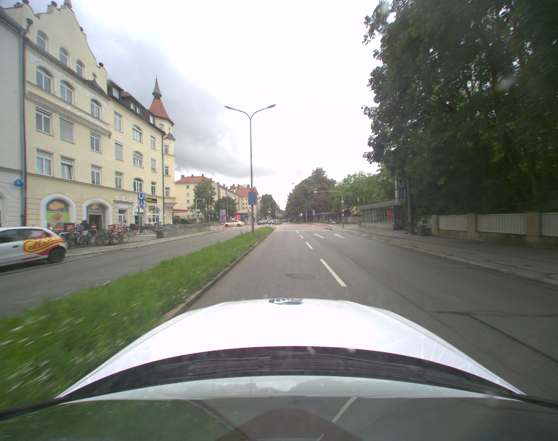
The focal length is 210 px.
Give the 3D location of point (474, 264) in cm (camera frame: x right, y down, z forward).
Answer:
(644, 149, 701)

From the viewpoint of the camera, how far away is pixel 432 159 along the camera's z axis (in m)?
8.66

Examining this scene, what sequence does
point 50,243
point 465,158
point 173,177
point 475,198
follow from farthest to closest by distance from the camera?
point 173,177, point 465,158, point 475,198, point 50,243

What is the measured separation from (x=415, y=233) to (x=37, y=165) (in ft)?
99.8

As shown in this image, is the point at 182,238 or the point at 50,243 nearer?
the point at 50,243

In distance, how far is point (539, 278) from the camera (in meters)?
5.23

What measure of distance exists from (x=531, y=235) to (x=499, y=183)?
2.83 metres

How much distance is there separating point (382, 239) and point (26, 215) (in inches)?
1039

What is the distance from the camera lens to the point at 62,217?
1858cm

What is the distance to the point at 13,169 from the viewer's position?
15.2m

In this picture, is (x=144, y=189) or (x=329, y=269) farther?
(x=144, y=189)

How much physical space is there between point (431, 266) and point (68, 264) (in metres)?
13.8

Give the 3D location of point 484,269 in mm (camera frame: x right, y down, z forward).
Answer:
(6063, 1495, 6296)

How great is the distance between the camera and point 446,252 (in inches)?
348

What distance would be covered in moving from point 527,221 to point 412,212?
24.9ft

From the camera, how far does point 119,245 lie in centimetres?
1414

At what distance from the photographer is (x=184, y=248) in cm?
1200

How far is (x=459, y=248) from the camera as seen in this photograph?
30.6 ft

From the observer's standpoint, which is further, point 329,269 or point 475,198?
point 475,198

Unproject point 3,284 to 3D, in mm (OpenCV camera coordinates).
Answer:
(-7817, 1810, 5832)

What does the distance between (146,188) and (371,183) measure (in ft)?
155

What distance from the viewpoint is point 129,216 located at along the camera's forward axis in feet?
86.5

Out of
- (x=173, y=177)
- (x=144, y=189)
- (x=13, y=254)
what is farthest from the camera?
(x=173, y=177)
